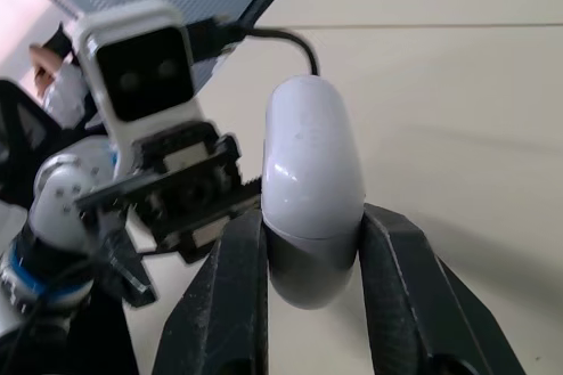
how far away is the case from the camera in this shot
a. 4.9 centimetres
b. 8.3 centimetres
b.
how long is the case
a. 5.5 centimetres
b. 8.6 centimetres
a.
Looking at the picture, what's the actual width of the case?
2.0 centimetres
